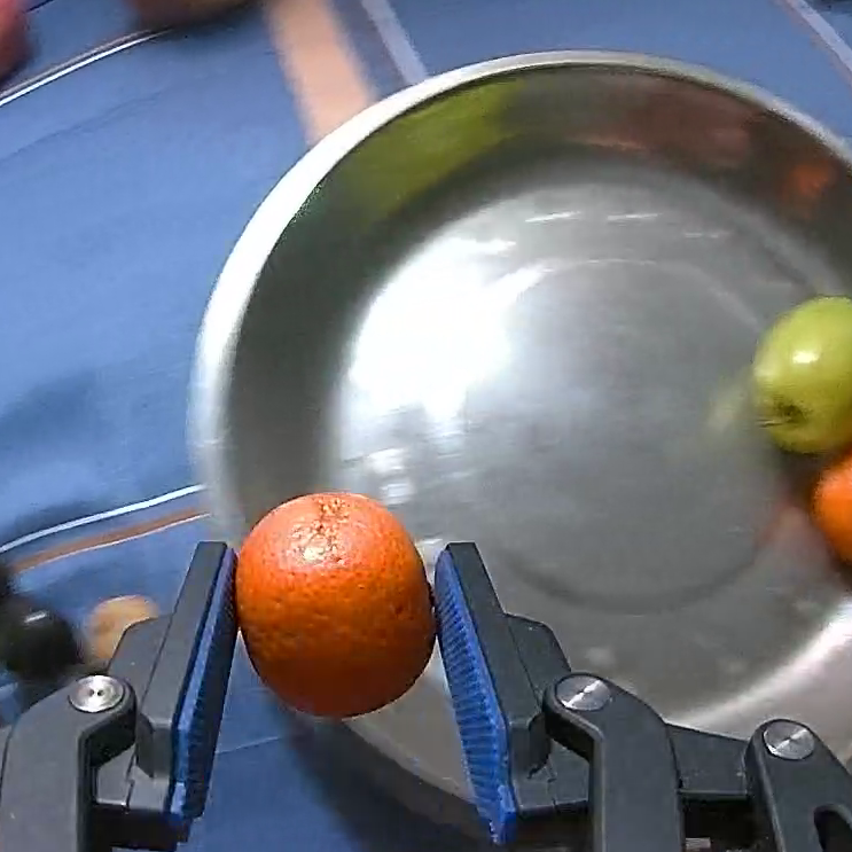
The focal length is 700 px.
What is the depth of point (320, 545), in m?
0.108
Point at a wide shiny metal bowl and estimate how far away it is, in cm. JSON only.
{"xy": [494, 315], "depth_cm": 21.3}
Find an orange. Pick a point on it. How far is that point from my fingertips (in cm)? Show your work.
Where the fingertips would meet: at (335, 575), depth ~ 12.9 cm
Orange: at (335, 610), depth ~ 10.4 cm
Forward = object depth - fingertip depth = 10.4 - 12.9 = -2.5 cm
Right of the fingertips ~ 0.0 cm
Down from the fingertips ~ -0.2 cm
Straight-line distance = sqrt(forward**2 + right**2 + down**2) = sqrt((-2.5)**2 + 0.0**2 + (-0.2)**2) = 2.5 cm
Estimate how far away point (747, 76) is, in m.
0.233
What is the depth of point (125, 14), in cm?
31.7
